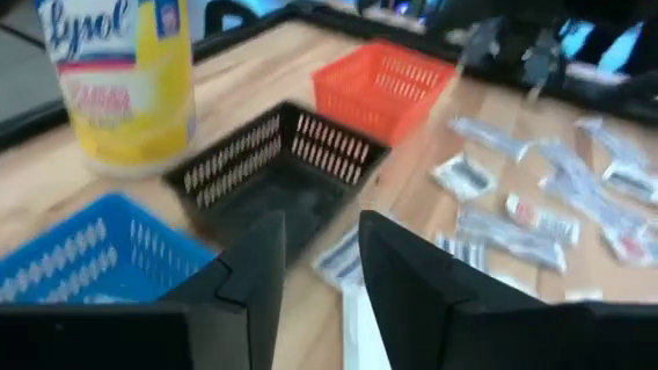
- To remove the long white packet at column 527, row 246 from the shot by discarding one half, right or left, which half goes?
= right
- If the camera turned away from the long white packet at column 527, row 246 by mistake, from which edge of the view would the long white packet at column 527, row 246 leave, right or left?
= right
